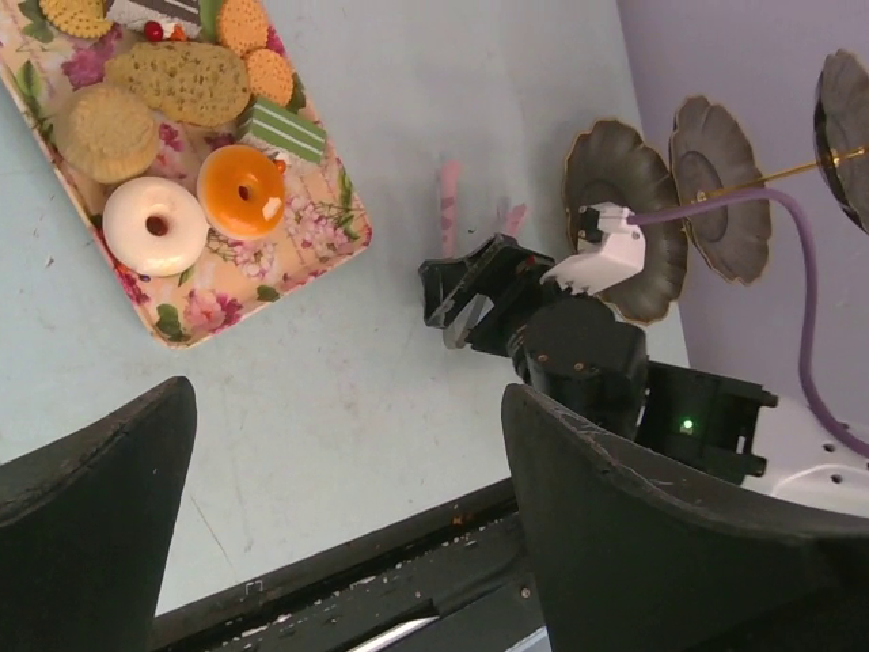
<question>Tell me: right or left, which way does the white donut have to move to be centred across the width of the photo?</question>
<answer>right</answer>
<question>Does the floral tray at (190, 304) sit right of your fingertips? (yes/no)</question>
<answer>no</answer>
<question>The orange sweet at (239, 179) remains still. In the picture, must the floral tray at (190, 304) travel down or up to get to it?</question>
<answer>up</answer>
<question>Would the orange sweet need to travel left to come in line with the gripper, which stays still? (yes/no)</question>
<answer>no</answer>
